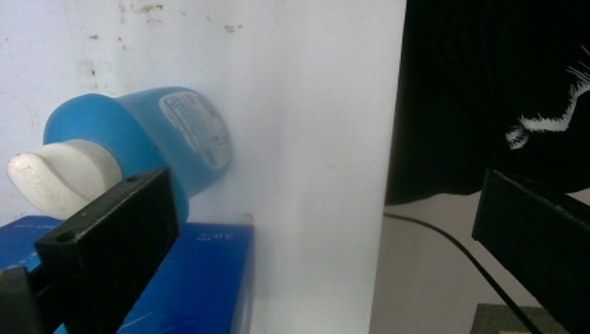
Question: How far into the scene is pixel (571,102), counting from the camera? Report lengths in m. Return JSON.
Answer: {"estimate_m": 0.312}

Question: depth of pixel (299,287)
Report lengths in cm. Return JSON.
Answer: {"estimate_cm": 34.6}

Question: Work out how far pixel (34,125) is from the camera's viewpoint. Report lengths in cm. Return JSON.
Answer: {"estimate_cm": 29.7}

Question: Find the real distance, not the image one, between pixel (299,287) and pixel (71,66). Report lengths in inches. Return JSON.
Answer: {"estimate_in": 12.9}

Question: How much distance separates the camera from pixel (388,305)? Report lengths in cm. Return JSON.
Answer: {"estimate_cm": 105.3}

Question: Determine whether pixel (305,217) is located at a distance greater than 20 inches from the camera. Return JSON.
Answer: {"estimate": false}

